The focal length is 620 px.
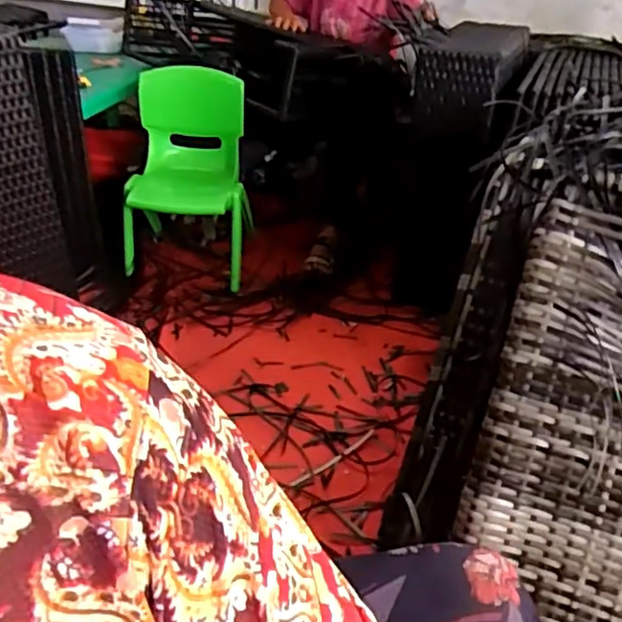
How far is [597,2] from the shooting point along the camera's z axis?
6.694ft

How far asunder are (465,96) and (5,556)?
1484 mm

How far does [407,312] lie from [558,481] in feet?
2.759

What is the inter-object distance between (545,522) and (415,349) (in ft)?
2.294

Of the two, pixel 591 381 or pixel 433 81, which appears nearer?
pixel 591 381

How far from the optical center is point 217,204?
1601 millimetres

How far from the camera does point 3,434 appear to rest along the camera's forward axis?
6.35 inches

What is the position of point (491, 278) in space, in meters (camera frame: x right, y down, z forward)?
(0.308, -0.055, 1.063)

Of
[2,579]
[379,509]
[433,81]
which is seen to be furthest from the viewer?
[433,81]

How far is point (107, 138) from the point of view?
2.130 m

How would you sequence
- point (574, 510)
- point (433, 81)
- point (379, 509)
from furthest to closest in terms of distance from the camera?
point (433, 81), point (379, 509), point (574, 510)

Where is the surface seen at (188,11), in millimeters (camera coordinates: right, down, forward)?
(-393, -956, 1990)

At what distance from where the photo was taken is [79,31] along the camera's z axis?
2004 millimetres

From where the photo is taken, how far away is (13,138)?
1.261 meters

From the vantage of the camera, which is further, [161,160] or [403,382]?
[161,160]

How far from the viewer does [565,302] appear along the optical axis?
891 mm

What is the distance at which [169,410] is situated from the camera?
0.192 m

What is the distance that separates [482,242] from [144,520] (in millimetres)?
962

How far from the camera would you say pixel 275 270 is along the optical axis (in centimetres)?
184.8

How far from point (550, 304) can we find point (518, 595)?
49.6 cm

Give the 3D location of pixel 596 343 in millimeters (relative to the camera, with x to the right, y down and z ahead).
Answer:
(407, 46, 887)

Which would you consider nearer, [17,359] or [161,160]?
[17,359]

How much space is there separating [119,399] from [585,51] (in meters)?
1.974
